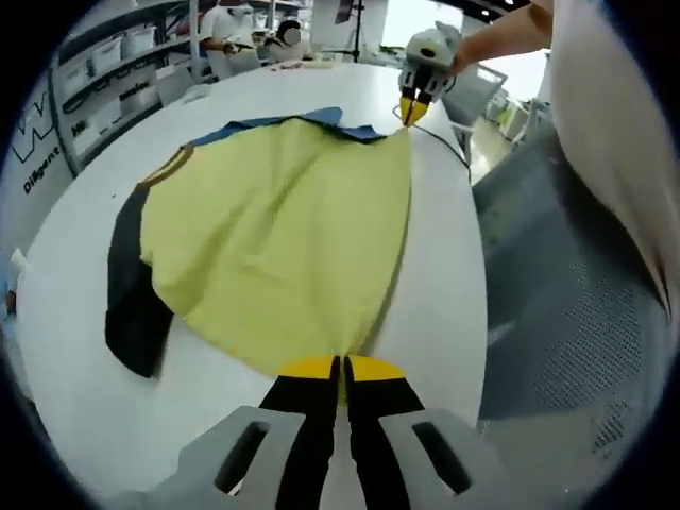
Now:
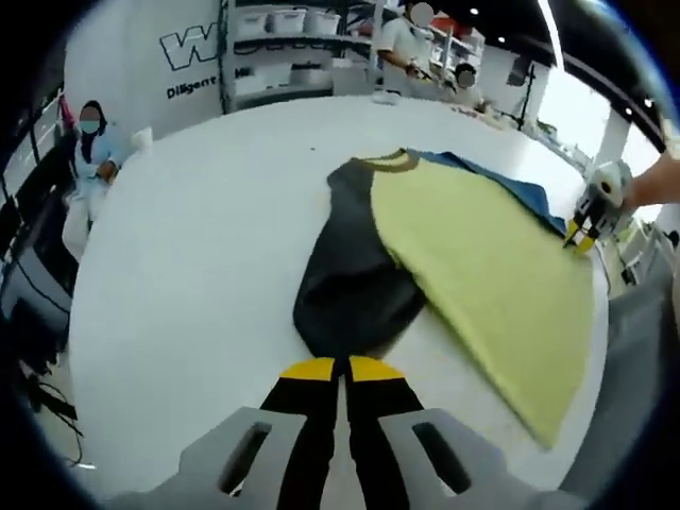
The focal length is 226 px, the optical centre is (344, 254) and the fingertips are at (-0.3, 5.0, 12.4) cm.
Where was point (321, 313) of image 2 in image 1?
[124, 337]
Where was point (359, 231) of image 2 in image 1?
[131, 251]
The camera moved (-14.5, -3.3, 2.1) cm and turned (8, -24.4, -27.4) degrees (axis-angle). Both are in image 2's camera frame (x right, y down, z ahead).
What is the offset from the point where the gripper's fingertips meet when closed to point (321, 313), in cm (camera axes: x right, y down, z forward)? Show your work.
Match in image 1: (124, 337)
Lens distortion: too large to triangulate
Estimated depth: about 15.2 cm
Right of the camera = (x - centre x) * depth / focal length = (321 - 344) * 15.2 / 226 = -1.5 cm
Down from the camera = (y - centre y) * depth / focal length = (313 - 254) * 15.2 / 226 = 4.0 cm
Offset = (right, down, depth) - fingertips = (-1.5, 4.0, 15.2) - (-0.3, 5.0, 12.4) = (-1.2, -1.0, 2.8) cm
Between the fingers? no
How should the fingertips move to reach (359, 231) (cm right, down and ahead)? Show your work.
Match in image 1: (131, 251)
Lens distortion: too large to triangulate
Estimated depth: about 22.1 cm
Right of the camera = (x - centre x) * depth / focal length = (359 - 344) * 22.1 / 226 = 1.5 cm
Down from the camera = (y - centre y) * depth / focal length = (231 - 254) * 22.1 / 226 = -2.2 cm
Offset = (right, down, depth) - fingertips = (1.5, -2.2, 22.1) - (-0.3, 5.0, 12.4) = (1.8, -7.2, 9.7) cm
Between the fingers? no
